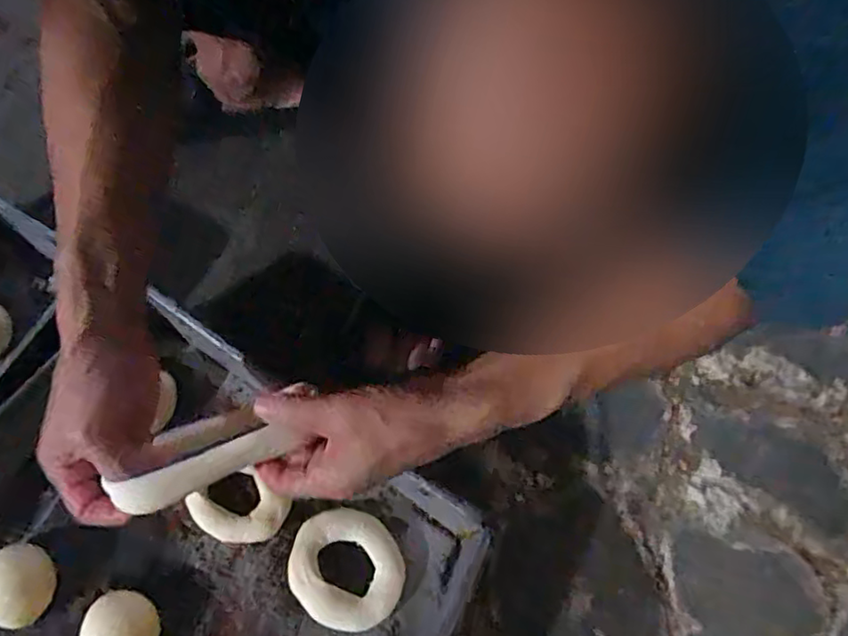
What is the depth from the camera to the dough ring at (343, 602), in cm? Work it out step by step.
Opposite edges: (346, 507), (346, 632)
Physical size across the line of sight ~ 9.7 cm
Size in pixels = 632 - 507 = 125 px
Focal length ~ 640 px
Depth = focal length * physical size / size in pixels = 640 * 9.7 / 125 = 49.7 cm
